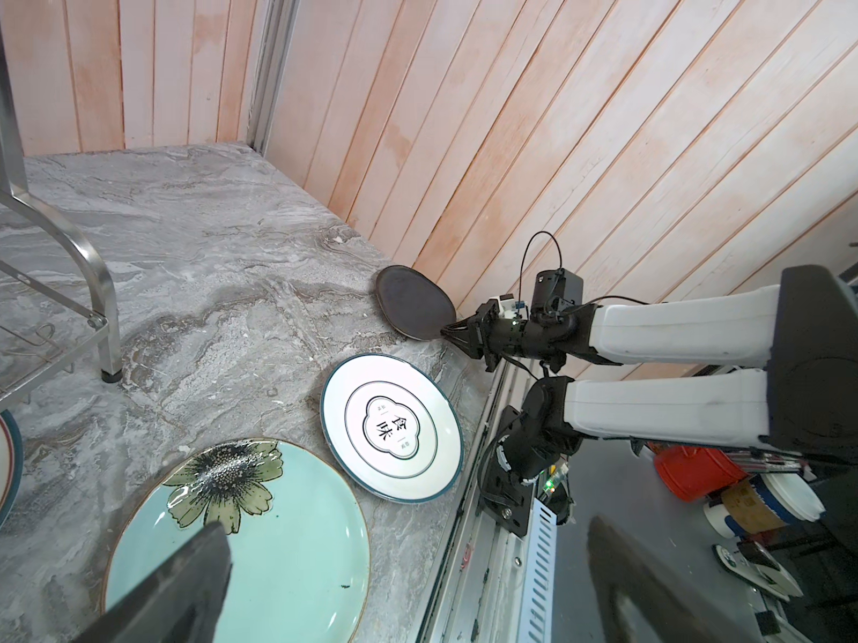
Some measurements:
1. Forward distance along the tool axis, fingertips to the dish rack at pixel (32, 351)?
0.23m
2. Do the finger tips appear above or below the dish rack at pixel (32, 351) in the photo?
below
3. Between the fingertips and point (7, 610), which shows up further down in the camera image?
point (7, 610)
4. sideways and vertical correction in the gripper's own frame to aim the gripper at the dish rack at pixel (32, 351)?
0.35m to the left and 0.08m down
